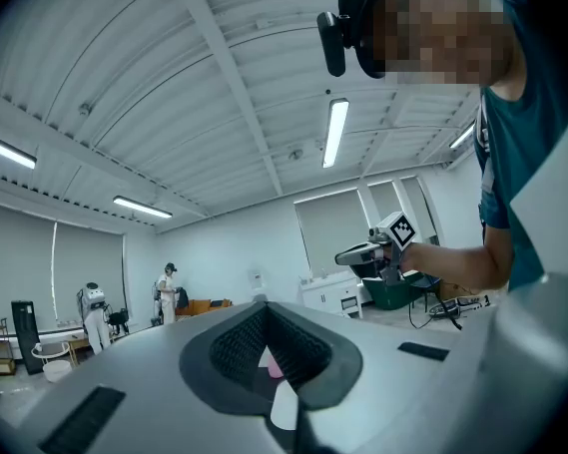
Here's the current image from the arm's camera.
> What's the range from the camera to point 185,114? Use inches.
~47.6 in
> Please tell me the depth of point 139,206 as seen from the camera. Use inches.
~74.1 in
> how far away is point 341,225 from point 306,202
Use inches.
~39.3 in
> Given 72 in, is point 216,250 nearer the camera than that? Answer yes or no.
No
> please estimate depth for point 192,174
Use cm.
~222.1 cm
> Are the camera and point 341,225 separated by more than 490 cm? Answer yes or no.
No
